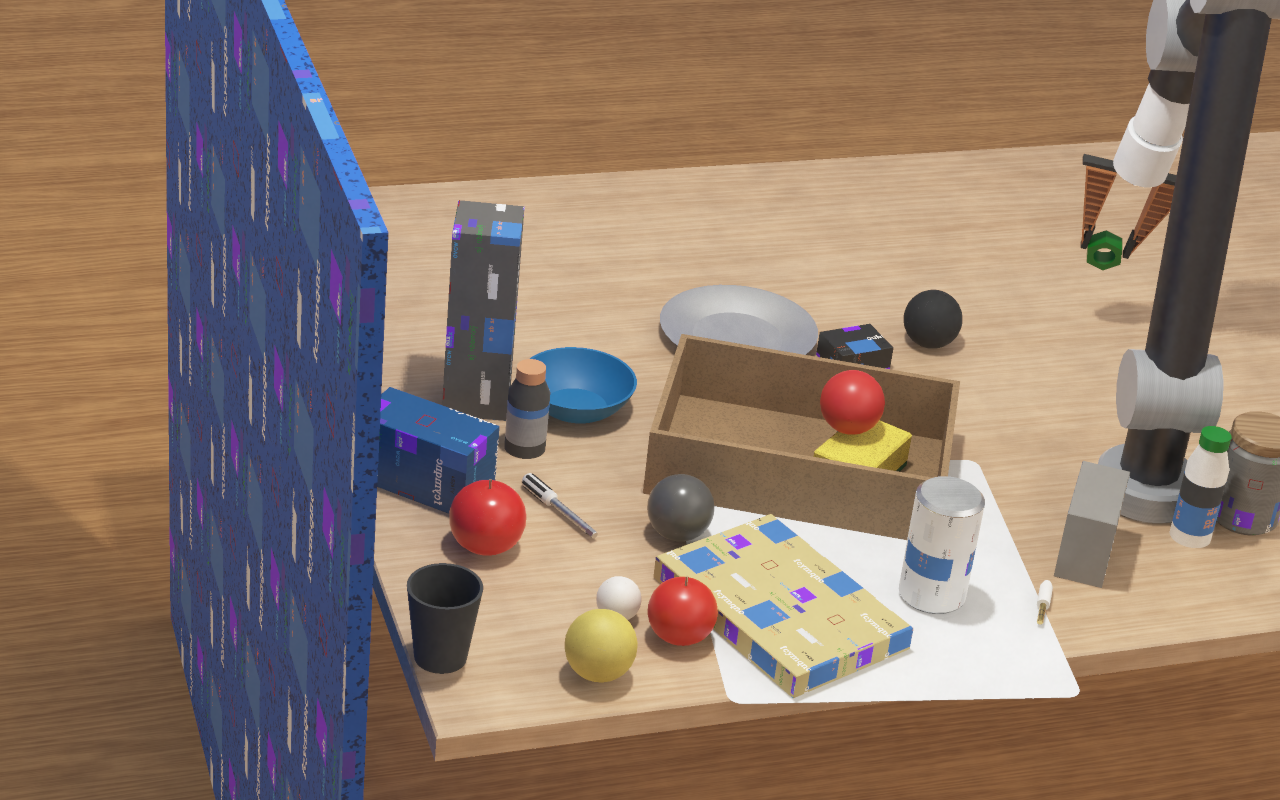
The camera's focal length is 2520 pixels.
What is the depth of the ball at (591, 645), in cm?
227.8
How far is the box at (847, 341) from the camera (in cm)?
279.2
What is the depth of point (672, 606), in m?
2.325
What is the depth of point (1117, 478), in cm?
252.8
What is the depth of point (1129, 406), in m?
2.559
